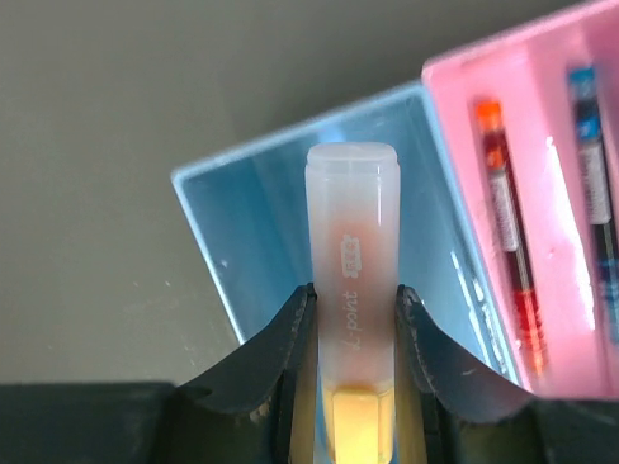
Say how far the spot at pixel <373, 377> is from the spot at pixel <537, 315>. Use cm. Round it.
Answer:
9 cm
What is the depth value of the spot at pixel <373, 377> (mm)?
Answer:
148 mm
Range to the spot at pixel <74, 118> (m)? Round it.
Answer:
0.21 m
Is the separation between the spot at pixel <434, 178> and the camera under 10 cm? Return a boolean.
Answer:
false
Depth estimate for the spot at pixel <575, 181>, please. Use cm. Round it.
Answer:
19 cm
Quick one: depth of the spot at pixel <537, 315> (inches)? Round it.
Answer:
8 in
